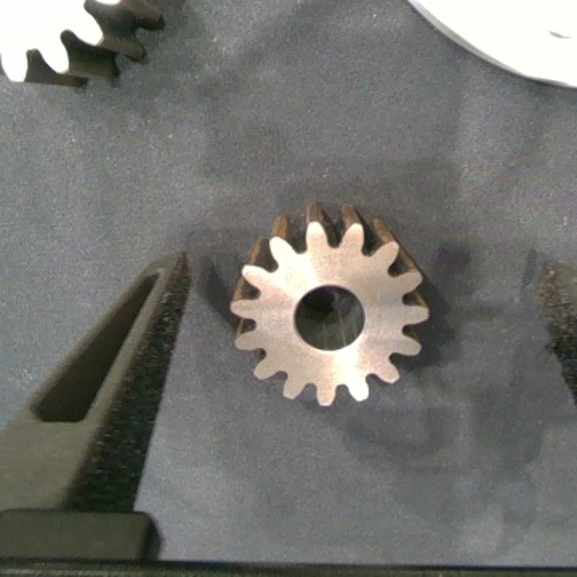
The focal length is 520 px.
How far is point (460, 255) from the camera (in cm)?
13.3
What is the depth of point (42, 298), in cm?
13.3
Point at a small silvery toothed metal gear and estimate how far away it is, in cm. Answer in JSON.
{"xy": [329, 305], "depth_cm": 12.7}
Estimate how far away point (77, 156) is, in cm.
12.1
